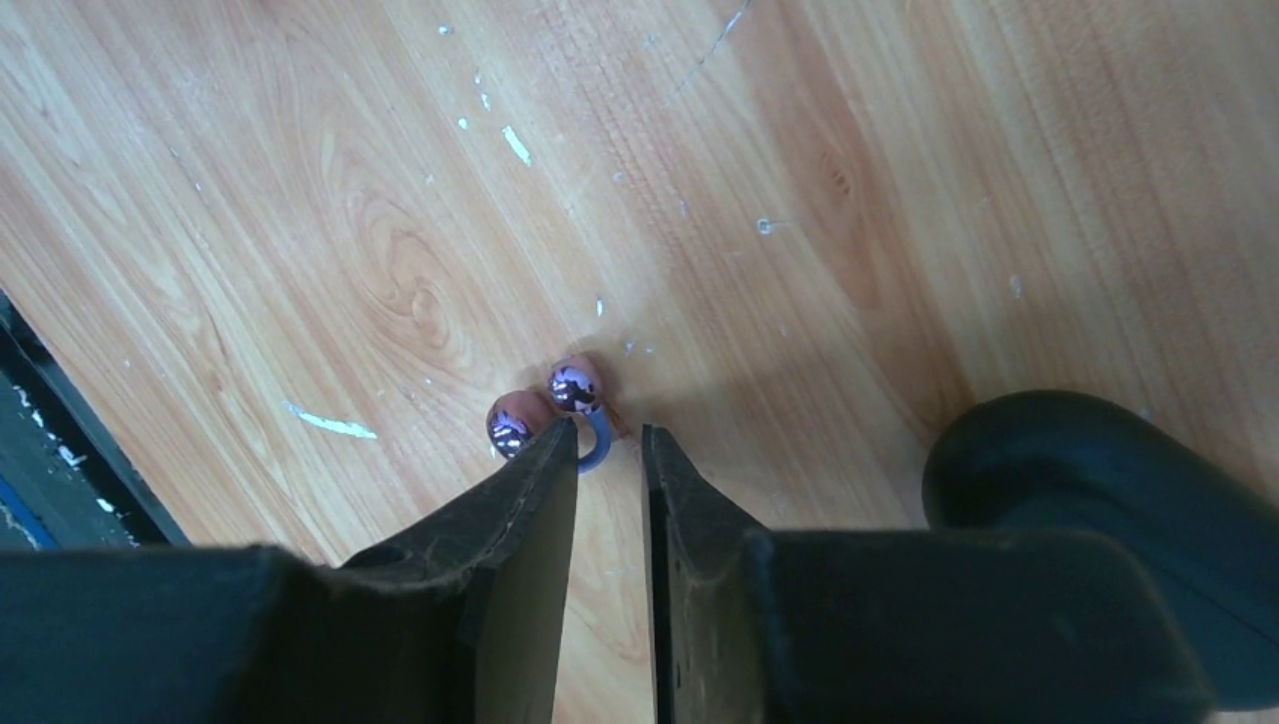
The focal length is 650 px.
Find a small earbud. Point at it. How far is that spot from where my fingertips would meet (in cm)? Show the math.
Where the fingertips would meet: at (607, 436), depth ≈ 14.9 cm
Small earbud: at (521, 415), depth ≈ 15.2 cm
Forward = object depth − fingertip depth = 15.2 − 14.9 = 0.3 cm
Right of the fingertips ≈ -2.0 cm
Down from the fingertips ≈ -0.5 cm
Distance = √(forward² + right² + down²) = √(0.3² + (-2.0)² + (-0.5)²) = 2.1 cm
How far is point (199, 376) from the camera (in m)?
0.204
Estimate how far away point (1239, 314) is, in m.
0.102
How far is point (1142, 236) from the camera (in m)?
0.102
